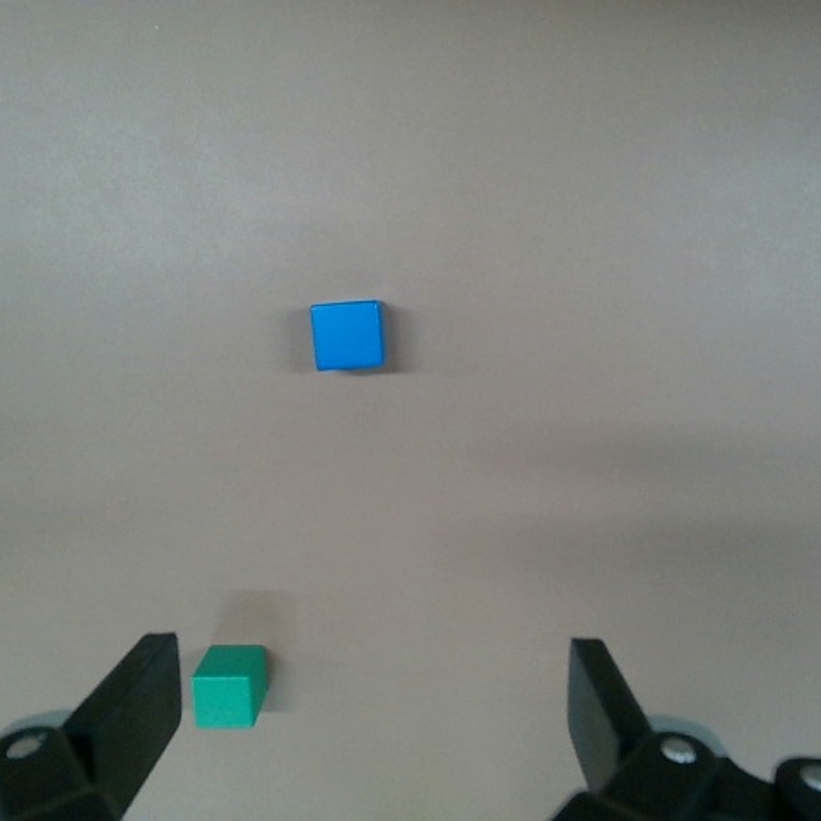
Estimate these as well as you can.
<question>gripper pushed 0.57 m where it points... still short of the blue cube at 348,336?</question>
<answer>No.</answer>
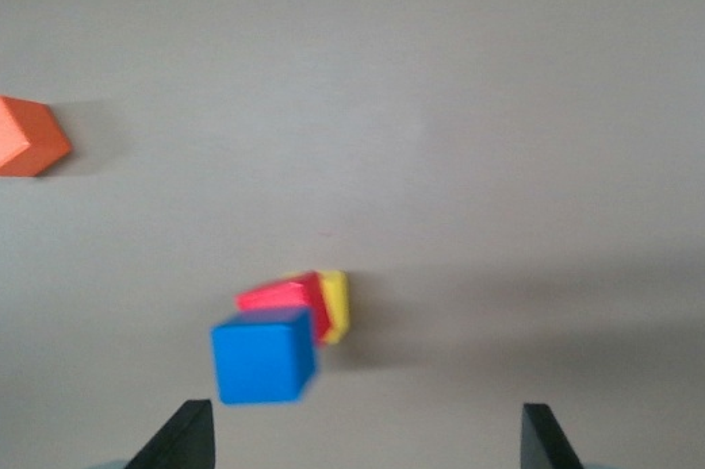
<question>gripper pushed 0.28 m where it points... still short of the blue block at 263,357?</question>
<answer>No.</answer>
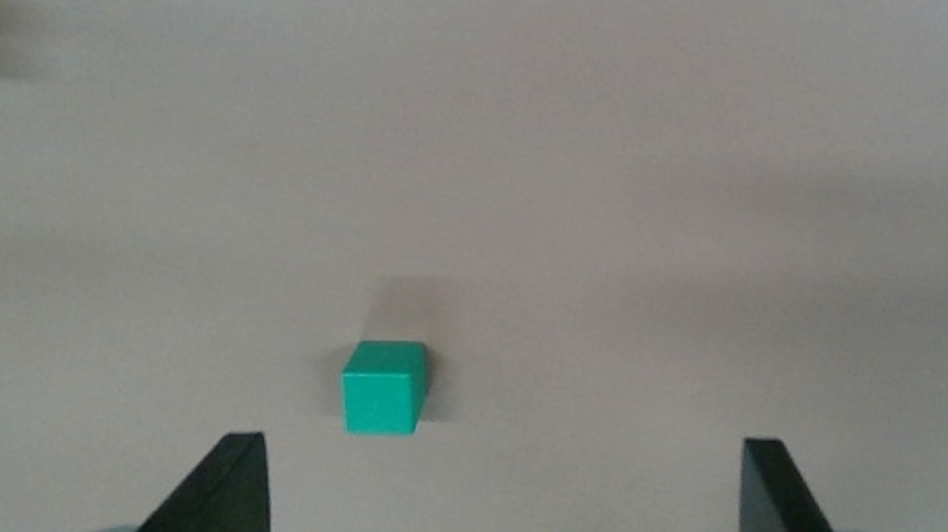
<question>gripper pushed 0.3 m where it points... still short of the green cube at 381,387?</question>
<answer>Yes.</answer>
